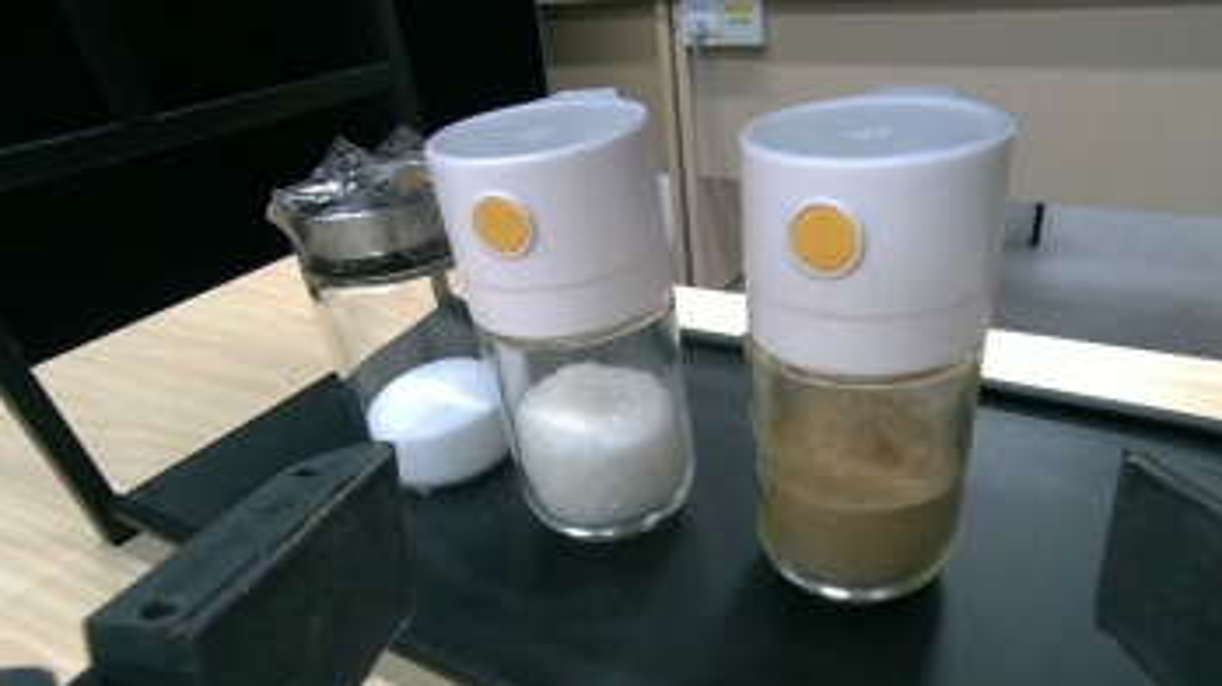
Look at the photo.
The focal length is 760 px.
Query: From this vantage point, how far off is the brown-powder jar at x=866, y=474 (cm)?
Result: about 18.9 cm
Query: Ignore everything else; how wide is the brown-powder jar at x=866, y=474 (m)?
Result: about 0.054 m
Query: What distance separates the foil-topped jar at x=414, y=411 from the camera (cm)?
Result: about 26.5 cm
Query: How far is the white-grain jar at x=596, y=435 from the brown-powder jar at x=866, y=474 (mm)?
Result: about 80 mm
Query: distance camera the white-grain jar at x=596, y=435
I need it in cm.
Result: about 22.4 cm
